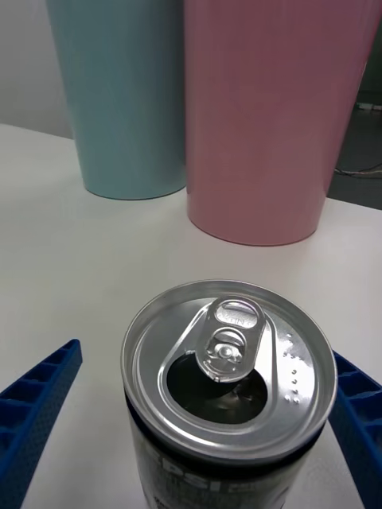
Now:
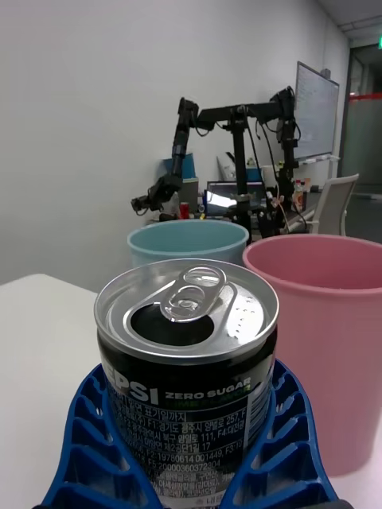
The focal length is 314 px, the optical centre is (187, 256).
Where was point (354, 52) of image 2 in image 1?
out of view
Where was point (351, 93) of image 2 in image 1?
out of view
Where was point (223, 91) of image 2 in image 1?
out of view
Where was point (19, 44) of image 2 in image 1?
out of view
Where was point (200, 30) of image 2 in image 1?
out of view
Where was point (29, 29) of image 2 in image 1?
out of view
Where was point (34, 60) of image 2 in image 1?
out of view
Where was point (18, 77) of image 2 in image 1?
out of view
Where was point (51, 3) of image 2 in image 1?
out of view
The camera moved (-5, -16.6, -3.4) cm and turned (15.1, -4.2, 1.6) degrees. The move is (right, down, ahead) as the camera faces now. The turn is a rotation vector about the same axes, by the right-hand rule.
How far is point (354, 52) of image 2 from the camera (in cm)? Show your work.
Same point in image 1: out of view, so can't triangulate
Depth ≈ 574.7 cm
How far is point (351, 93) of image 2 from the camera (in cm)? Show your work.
Same point in image 1: out of view, so can't triangulate
Depth ≈ 603.8 cm
